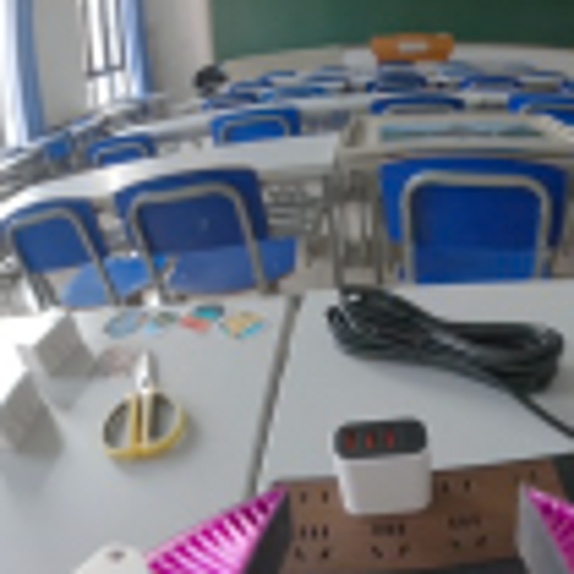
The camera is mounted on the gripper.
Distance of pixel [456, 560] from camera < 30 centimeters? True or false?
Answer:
True
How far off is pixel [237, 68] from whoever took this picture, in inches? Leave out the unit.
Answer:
255.4
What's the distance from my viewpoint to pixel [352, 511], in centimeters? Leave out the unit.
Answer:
24.6
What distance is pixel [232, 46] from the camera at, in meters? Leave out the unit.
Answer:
6.334
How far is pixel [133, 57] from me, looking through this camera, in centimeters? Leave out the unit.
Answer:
617.8
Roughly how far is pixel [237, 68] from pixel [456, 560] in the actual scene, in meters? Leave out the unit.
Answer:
7.162
